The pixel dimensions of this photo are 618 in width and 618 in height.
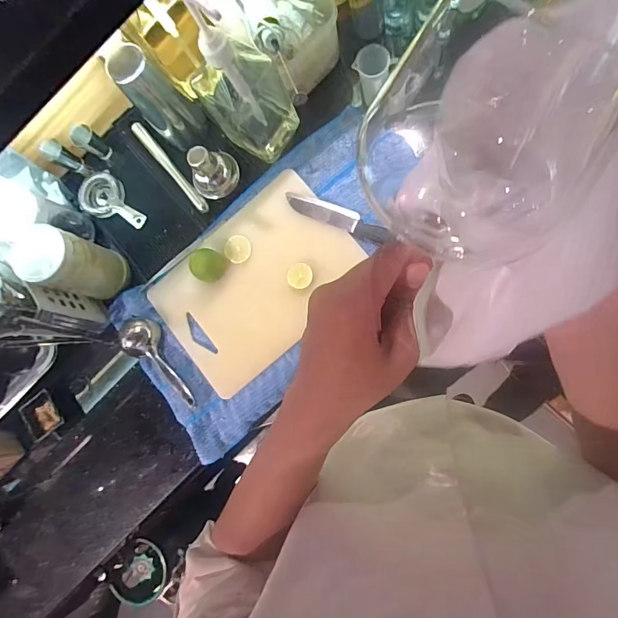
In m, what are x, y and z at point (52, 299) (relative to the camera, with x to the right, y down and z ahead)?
(-0.400, -0.012, 0.654)

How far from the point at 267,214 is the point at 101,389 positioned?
27.72 inches

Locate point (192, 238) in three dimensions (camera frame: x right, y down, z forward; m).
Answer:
(-0.203, -0.125, 0.721)

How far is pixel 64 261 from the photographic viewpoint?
61.8 cm

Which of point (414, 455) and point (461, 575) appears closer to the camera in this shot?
point (461, 575)

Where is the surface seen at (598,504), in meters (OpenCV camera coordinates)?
(0.200, 0.135, 0.232)

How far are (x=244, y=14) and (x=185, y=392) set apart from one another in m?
0.632

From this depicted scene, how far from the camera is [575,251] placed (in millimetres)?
154

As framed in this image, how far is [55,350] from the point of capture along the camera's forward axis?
73.9 centimetres

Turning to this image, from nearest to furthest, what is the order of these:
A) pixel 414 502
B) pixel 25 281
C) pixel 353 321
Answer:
pixel 353 321
pixel 414 502
pixel 25 281

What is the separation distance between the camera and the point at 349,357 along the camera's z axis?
0.221 meters

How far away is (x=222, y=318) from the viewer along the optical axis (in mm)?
688

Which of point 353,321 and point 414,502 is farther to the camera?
point 414,502

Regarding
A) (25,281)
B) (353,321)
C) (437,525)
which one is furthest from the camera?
(25,281)

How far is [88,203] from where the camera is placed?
778 millimetres

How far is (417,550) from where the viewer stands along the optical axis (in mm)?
243

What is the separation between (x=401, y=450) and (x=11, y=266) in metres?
0.619

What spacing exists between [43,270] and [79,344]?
7.31 inches

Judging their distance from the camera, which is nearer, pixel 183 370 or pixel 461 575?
pixel 461 575

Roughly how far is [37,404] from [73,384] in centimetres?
6.7

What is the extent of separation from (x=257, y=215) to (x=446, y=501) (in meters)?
0.553

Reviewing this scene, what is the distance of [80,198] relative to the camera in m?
0.778

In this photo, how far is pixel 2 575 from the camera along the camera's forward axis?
2.457 feet
